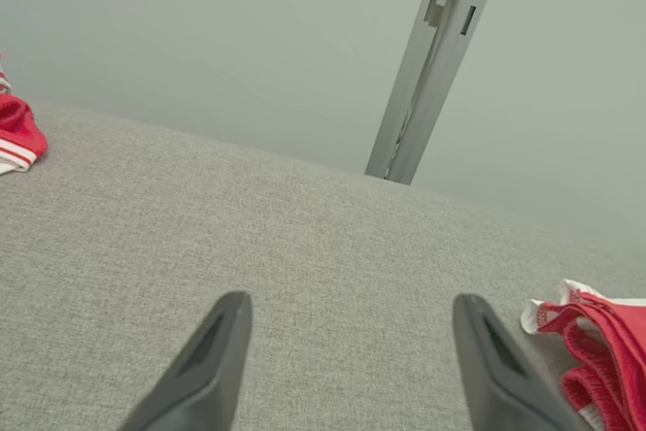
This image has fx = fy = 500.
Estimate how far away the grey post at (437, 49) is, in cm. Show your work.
True size ~ 7.7 cm
Opposite edges: (409, 39), (462, 58)
Size in pixels = sqrt((462 - 409)**2 + (58 - 39)**2) = 56 px
Depth = focal length * true size / size in pixels = 500 * 7.7 / 56 = 68.8 cm
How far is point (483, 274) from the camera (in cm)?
34.2
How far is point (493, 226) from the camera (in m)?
0.425
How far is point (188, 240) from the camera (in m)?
0.281
